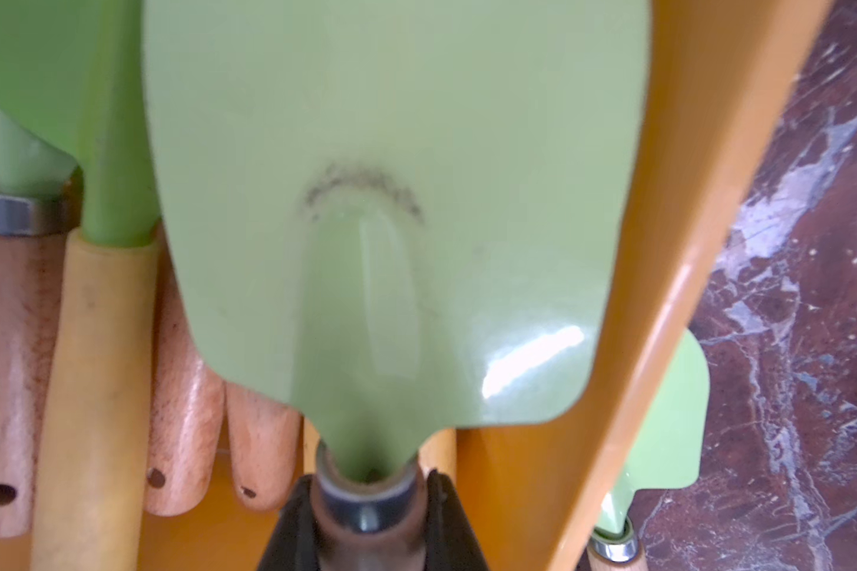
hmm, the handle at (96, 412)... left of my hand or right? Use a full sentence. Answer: Relative to the end effector, the handle at (96, 412) falls on the left.
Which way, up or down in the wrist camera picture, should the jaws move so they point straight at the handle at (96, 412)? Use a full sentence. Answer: To point straight at the handle at (96, 412), the robot's hand shifts in its camera picture up.
